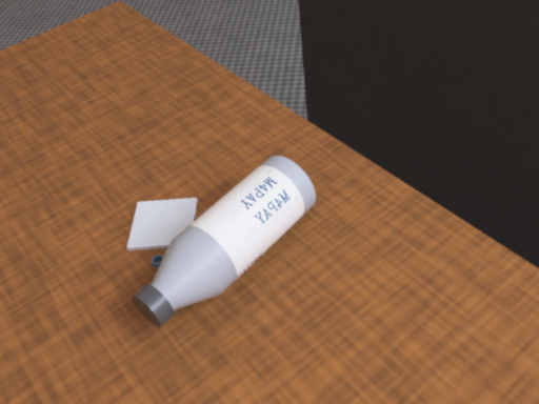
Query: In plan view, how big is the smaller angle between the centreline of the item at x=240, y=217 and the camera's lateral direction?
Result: 49°
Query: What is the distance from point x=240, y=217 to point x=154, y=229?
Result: 10.4 cm
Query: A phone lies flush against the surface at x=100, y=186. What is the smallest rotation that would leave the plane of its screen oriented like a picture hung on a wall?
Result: 90°
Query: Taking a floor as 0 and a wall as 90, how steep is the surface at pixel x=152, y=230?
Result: 0°
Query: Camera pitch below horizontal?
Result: 45°
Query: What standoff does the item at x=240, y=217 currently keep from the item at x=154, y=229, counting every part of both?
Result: 1.9 cm
